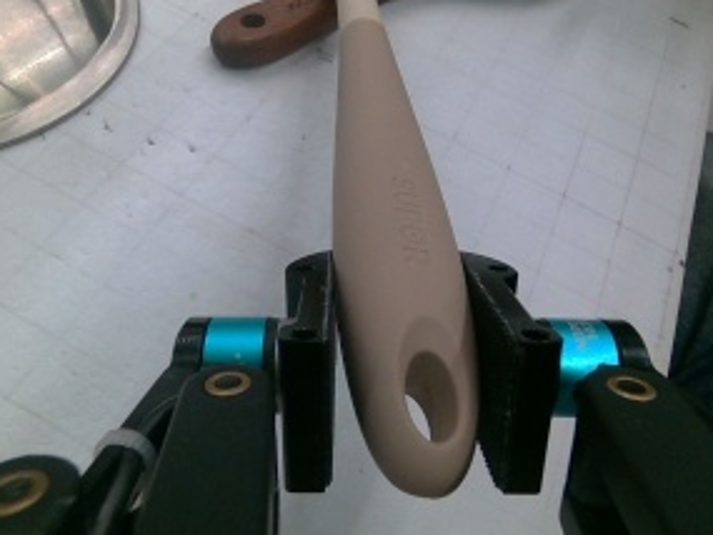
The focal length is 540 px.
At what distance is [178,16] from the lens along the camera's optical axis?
0.728 feet

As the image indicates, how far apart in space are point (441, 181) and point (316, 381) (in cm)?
14.7

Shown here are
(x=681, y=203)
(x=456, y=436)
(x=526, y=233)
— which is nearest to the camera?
(x=456, y=436)

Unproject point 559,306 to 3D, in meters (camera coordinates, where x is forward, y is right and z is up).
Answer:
(0.187, 0.069, -0.013)

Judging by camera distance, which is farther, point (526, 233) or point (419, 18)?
point (419, 18)

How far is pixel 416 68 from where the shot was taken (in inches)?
9.14

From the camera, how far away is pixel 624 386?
67 mm

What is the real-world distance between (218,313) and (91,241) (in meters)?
0.047

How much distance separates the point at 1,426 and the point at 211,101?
12.8cm

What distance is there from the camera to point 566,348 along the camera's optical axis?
0.234ft

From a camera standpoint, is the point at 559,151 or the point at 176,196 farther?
the point at 559,151

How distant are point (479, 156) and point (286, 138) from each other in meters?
0.075

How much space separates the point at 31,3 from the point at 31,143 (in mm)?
68

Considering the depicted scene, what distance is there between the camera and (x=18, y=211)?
0.166 metres

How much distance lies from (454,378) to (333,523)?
0.087 meters

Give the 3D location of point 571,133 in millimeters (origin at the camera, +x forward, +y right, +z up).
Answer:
(230, 90, 56)

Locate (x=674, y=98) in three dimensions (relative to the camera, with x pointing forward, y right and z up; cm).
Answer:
(25.5, 14.7, 7.8)

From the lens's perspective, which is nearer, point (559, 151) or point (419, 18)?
point (559, 151)

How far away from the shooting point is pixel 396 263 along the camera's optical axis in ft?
0.266

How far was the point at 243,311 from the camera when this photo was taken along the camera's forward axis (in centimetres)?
16.4

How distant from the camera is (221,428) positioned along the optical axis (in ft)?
0.198

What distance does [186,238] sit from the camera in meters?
0.172

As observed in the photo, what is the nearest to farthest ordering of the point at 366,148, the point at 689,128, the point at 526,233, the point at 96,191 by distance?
the point at 366,148 → the point at 96,191 → the point at 526,233 → the point at 689,128
